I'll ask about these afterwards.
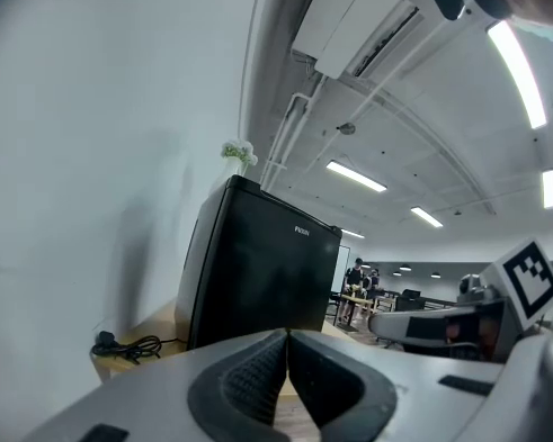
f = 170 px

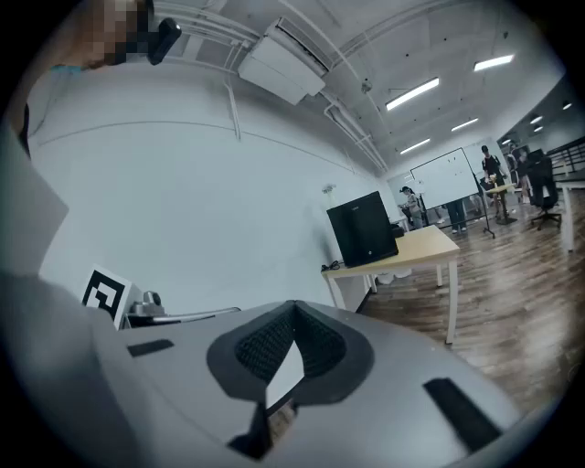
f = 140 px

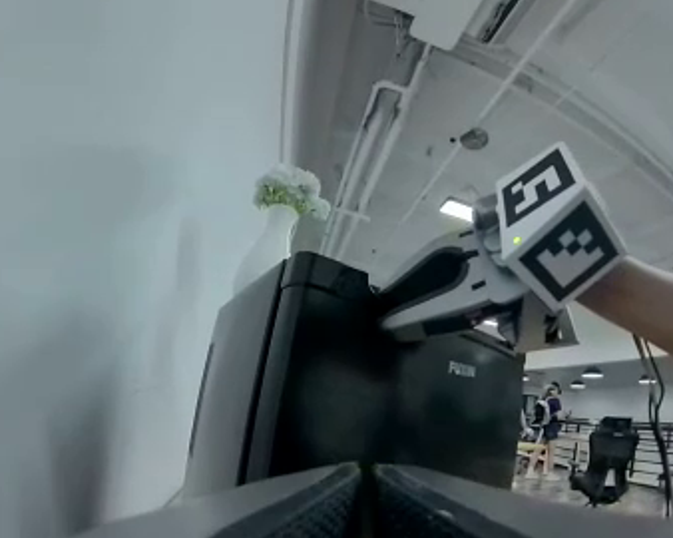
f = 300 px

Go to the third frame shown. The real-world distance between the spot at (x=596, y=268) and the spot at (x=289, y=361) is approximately 0.2 m.
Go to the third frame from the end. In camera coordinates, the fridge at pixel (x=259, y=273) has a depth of 0.4 m.
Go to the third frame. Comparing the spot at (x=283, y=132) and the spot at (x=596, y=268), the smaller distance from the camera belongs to the spot at (x=596, y=268).
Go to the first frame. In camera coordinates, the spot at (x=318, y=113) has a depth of 2.7 m.
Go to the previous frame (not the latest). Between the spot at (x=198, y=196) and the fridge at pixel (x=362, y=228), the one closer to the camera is the spot at (x=198, y=196).
